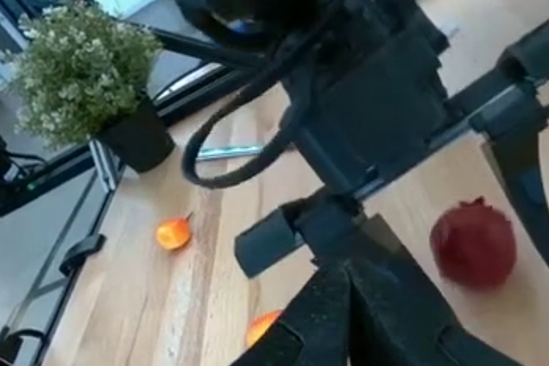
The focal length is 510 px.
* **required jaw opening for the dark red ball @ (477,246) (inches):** 2
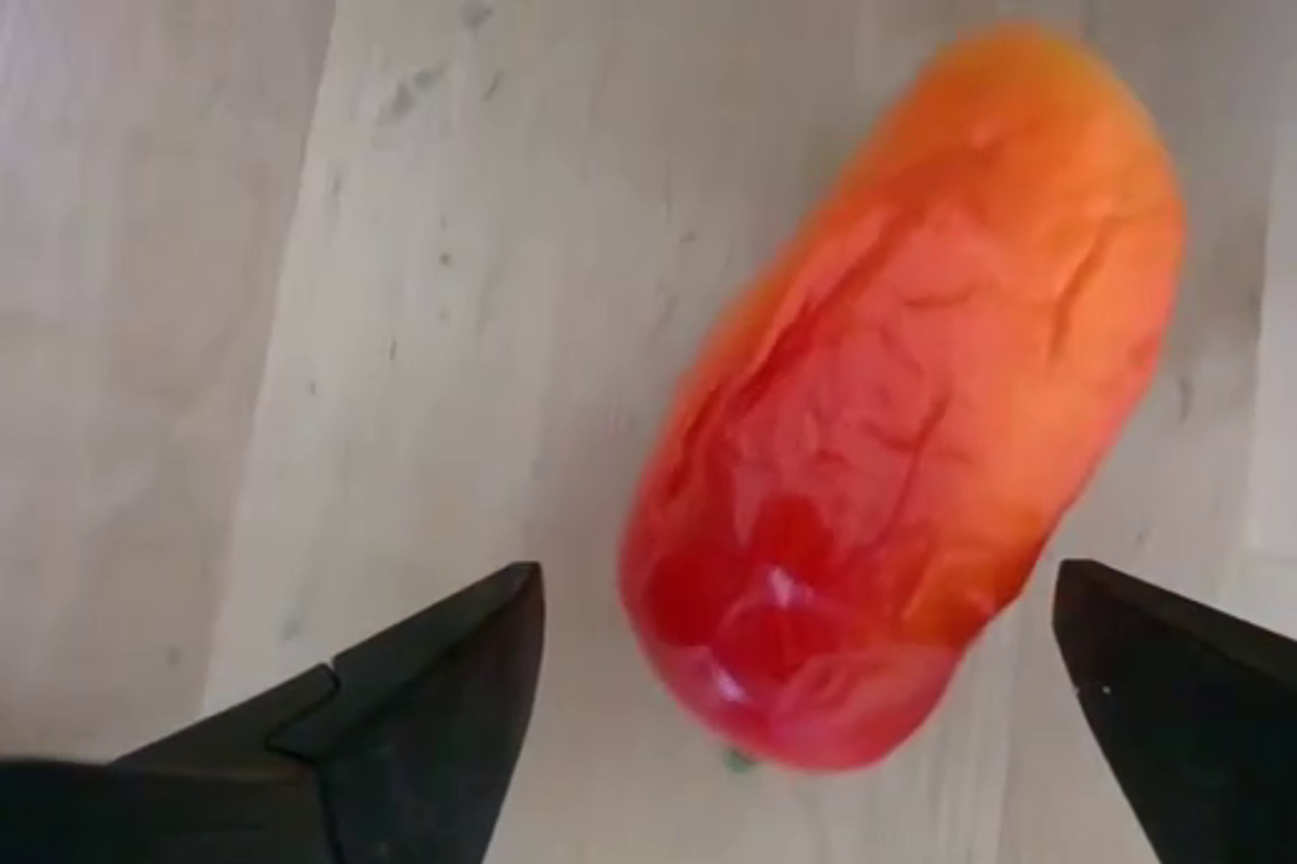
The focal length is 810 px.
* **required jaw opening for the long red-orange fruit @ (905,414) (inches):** 2
